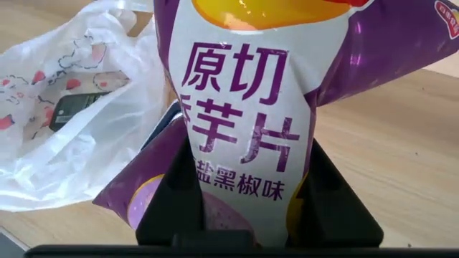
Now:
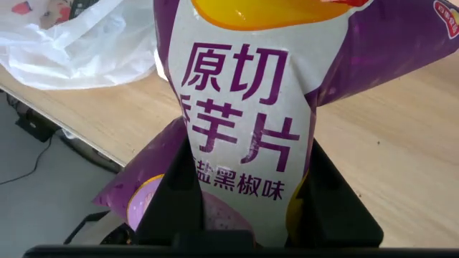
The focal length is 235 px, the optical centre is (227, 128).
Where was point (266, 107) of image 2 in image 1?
moved
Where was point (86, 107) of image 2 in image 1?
[61, 226]
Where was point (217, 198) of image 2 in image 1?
moved
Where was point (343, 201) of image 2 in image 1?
on the gripper
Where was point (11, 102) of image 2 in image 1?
hidden
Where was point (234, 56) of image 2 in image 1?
moved
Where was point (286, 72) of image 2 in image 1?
moved
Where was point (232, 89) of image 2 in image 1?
moved
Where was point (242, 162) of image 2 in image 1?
moved
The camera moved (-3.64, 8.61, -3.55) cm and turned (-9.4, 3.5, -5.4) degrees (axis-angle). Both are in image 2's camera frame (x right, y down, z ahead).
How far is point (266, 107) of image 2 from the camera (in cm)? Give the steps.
Same point in image 1: it moved, so can't triangulate
Estimated depth ≈ 6.9 cm
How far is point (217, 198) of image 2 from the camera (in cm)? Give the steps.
Same point in image 1: it moved, so can't triangulate
Estimated depth ≈ 7.5 cm
